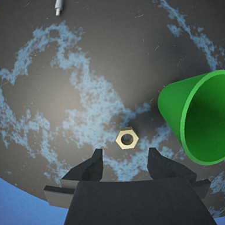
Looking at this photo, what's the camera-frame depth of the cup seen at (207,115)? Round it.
5 inches.

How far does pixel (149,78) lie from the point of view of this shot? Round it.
7 inches.

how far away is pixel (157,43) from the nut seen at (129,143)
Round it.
5 inches.

